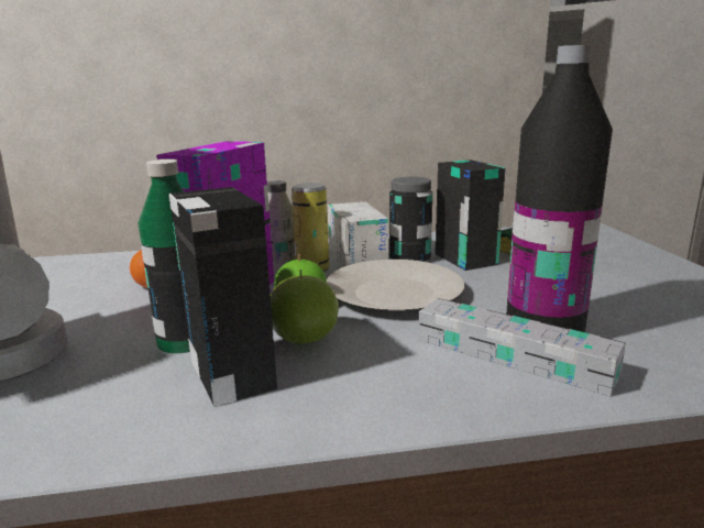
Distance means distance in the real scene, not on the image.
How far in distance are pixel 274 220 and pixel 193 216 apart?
390 mm

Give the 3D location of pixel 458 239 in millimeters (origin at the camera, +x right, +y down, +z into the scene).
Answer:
(165, -38, 838)

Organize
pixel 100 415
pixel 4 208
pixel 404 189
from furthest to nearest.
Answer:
pixel 404 189
pixel 4 208
pixel 100 415

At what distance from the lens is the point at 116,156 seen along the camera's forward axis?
119.3cm

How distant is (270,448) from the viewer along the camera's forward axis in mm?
445

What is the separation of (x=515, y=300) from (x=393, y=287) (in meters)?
0.20

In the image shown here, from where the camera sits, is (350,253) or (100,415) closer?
(100,415)

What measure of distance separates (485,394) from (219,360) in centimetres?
25.1

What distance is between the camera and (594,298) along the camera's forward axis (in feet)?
2.37

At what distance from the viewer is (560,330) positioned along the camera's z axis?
553 mm

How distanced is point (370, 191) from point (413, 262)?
0.52 metres

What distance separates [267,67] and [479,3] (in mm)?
493

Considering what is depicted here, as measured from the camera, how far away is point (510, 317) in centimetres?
58.5

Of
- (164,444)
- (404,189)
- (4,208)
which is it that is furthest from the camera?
(404,189)

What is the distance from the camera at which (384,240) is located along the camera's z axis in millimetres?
835

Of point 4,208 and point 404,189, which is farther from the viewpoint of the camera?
point 404,189

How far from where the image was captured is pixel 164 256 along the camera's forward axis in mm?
564

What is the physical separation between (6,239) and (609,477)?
137.8 centimetres

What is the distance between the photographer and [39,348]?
22.36 inches

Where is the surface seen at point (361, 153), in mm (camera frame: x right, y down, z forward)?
(22, -261, 1275)

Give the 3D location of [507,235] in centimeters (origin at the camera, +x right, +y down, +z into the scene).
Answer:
(25.9, -4.7, 89.7)

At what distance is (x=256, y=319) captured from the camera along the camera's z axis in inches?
19.51

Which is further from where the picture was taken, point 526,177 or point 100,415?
point 526,177
